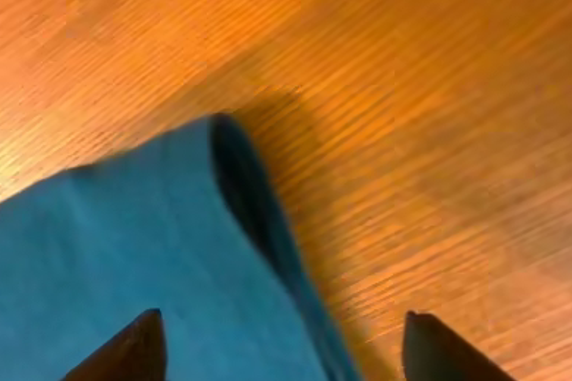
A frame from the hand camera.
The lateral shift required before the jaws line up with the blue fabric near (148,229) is 0.051 metres left.
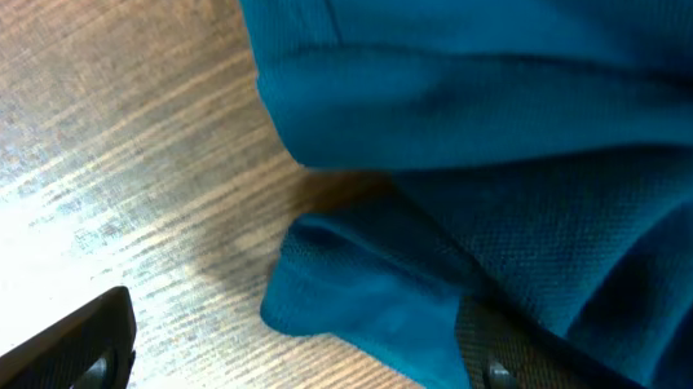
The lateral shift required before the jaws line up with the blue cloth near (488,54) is 0.045 metres right.
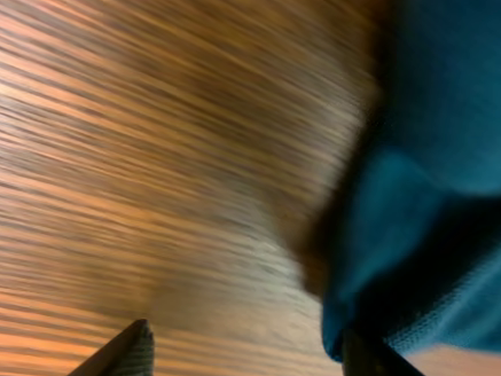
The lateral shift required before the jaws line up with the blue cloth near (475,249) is 0.056 metres right.
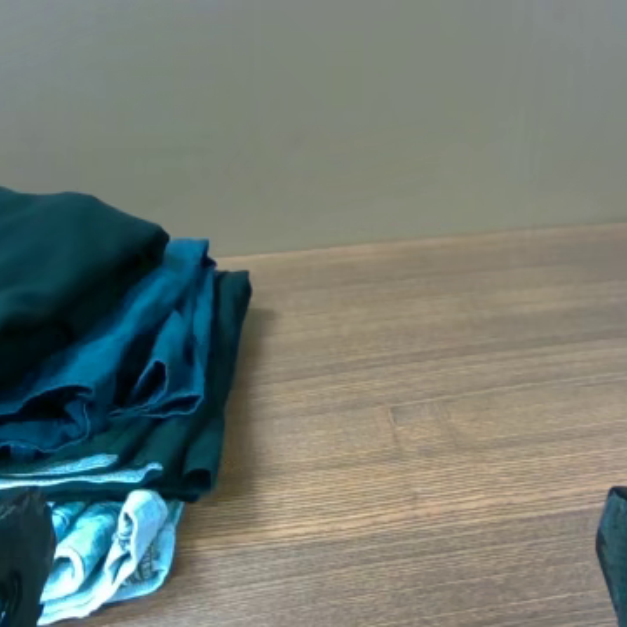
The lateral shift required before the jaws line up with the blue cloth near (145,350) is 0.104 metres left.
